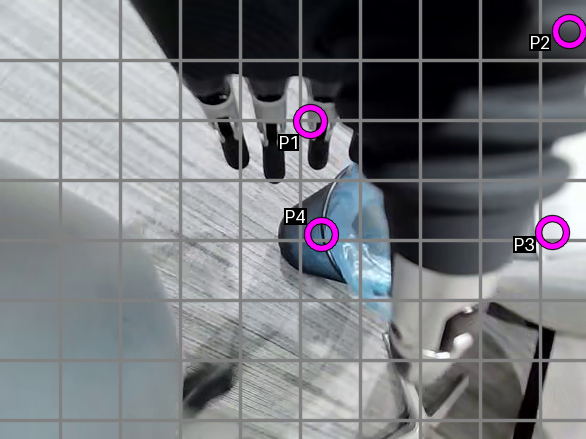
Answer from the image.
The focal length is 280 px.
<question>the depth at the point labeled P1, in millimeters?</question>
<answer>149 millimeters</answer>
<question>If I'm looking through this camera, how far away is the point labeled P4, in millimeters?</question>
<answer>431 millimeters</answer>
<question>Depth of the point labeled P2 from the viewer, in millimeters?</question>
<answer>33 millimeters</answer>
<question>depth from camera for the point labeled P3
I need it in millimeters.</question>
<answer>500 millimeters</answer>
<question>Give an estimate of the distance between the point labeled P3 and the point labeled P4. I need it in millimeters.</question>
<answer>425 millimeters</answer>
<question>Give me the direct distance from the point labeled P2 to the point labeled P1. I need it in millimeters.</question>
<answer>124 millimeters</answer>
